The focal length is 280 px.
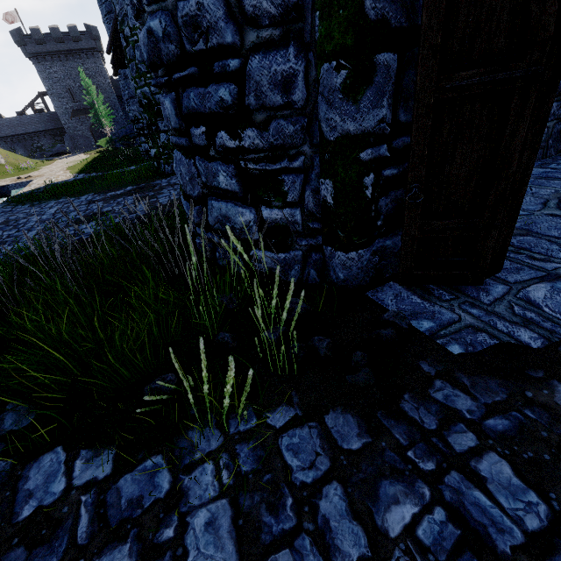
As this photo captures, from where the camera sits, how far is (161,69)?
342 cm

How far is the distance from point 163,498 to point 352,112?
2.97 m

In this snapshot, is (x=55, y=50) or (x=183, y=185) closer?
(x=183, y=185)

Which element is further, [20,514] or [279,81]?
[279,81]

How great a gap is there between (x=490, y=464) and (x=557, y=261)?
8.92 feet

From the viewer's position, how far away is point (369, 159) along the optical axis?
95.4 inches

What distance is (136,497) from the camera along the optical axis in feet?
5.67

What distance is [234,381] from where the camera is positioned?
2.02 m

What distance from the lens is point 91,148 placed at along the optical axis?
51.4 metres

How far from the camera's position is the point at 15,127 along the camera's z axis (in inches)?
1908

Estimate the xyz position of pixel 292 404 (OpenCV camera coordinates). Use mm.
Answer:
(89, 929, 2102)

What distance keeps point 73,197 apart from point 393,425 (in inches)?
535

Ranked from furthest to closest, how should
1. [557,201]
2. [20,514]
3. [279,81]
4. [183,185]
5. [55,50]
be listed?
[55,50]
[557,201]
[183,185]
[279,81]
[20,514]

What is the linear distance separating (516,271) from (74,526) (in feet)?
14.2

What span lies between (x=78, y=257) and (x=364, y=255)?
160 inches

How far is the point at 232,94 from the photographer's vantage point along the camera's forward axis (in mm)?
2840

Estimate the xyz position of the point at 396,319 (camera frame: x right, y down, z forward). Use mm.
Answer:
(1076, 361, 2598)

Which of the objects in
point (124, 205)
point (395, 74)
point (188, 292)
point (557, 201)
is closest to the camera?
point (395, 74)

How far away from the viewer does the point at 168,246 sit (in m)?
4.51

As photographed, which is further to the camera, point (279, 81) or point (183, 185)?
point (183, 185)

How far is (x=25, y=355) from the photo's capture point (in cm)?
282

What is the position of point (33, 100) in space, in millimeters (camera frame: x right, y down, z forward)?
(-42912, -31327, 48781)

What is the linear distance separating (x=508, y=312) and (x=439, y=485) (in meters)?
1.80
